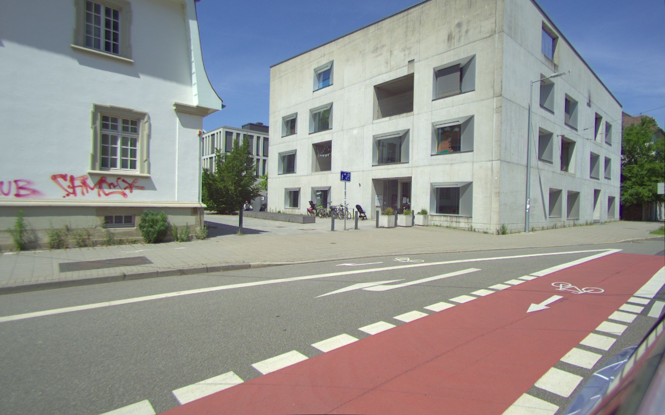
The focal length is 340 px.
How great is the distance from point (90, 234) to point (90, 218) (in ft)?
1.42

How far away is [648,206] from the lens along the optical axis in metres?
39.2

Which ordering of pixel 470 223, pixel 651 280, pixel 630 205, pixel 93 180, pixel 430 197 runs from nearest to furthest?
1. pixel 651 280
2. pixel 93 180
3. pixel 470 223
4. pixel 430 197
5. pixel 630 205

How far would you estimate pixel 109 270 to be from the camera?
6.98 metres

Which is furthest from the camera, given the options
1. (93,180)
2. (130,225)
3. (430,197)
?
(430,197)

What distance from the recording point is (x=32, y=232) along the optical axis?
8.79 m

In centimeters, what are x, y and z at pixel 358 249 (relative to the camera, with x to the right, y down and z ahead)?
(99, 143, 1113)

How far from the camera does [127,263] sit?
7709 millimetres

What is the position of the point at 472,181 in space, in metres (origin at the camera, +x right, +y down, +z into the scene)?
(8.46, -1.25, 20.14)

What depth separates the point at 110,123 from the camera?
34.0ft

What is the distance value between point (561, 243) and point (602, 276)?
8949 mm

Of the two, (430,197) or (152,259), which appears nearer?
(152,259)

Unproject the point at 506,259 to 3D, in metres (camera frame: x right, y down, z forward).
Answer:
(5.19, 1.56, 10.00)

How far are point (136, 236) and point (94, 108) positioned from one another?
369 centimetres

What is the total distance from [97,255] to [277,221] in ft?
44.8

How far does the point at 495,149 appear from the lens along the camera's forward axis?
18.2 m

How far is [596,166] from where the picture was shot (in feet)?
102

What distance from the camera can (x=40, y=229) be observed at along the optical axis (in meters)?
8.89

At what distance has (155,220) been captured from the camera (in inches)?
414

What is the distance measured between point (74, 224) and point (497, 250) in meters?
13.3

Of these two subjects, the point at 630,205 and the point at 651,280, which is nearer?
the point at 651,280

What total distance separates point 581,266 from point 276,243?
335 inches
